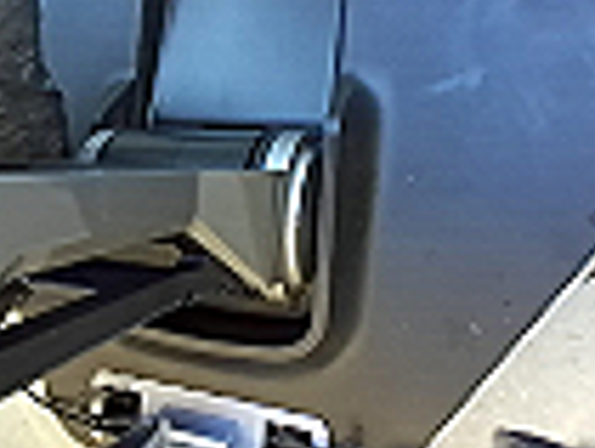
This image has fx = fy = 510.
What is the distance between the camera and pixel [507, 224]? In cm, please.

37.8

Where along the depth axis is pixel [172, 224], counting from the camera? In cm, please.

22.7

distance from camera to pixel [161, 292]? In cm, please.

24.7

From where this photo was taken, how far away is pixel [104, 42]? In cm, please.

46.2

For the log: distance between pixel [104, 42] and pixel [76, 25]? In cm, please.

3.5

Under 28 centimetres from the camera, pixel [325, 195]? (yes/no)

no

